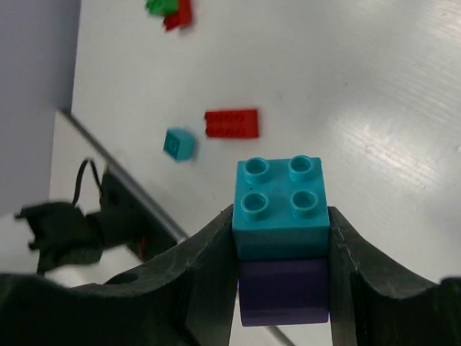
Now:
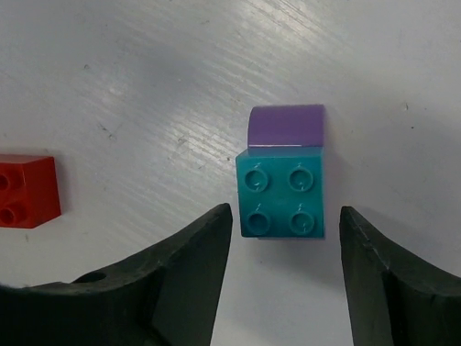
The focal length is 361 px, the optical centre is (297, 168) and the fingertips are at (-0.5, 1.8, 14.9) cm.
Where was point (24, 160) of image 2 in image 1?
[245, 109]
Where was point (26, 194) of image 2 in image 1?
[244, 123]
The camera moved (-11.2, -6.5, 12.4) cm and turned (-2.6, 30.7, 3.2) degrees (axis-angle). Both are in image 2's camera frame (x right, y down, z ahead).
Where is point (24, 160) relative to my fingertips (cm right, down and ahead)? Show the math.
Match in image 1: (245, 109)
Lens distortion: small
Corrected for the turn = (245, 109) rotated by (2.6, -30.7, -3.2) degrees = (-1, 83)
Disparity in y = 83 - 160 = -77 px
Pixels from centre = 83 - 168 = -85 px
Depth = (focal length * move down - pixels from centre * move ahead) / disparity = (361 * (-6.5) - (-85) * 12.4) / (-77) = (-2346.5 - (-1054)) / (-77) = -1292.5 / (-77) = 16.8 cm
Right of the camera: about -12.9 cm
Down from the camera: about -0.4 cm
Offset = (right, down, depth) - fingertips = (-12.9, -0.4, 16.8) - (-0.5, 1.8, 14.9) = (-12.4, -2.2, 1.9) cm
If I closed now, would that point be between the fingertips? no
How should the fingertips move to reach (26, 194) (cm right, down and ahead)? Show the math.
Match in image 1: (244, 123)
Lens distortion: small
Corrected for the turn = (244, 123) rotated by (2.6, -30.7, -3.2) degrees = (-2, 101)
Disparity in y = 101 - 194 = -93 px
Pixels from centre = 101 - 168 = -67 px
Depth = (focal length * move down - pixels from centre * move ahead) / disparity = (361 * (-6.5) - (-67) * 12.4) / (-93) = (-2346.5 - (-830.8)) / (-93) = -1515.7 / (-93) = 16.3 cm
Right of the camera: about -12.4 cm
Down from the camera: about 1.2 cm
Offset = (right, down, depth) - fingertips = (-12.4, 1.2, 16.3) - (-0.5, 1.8, 14.9) = (-11.9, -0.6, 1.4) cm
If I closed now, would that point be between the fingertips? no
